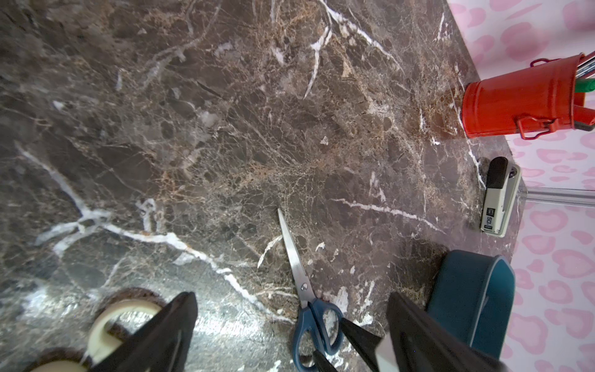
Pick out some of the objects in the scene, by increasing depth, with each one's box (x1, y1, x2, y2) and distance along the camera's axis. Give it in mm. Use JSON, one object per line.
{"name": "masking tape roll", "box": [87, 300, 161, 365], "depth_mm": 130}
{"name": "blue-handled scissors", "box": [278, 209, 343, 372], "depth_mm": 210}
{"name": "blue plastic bin", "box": [427, 250, 515, 359], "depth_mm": 295}
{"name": "stapler", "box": [481, 157, 521, 237], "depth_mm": 414}

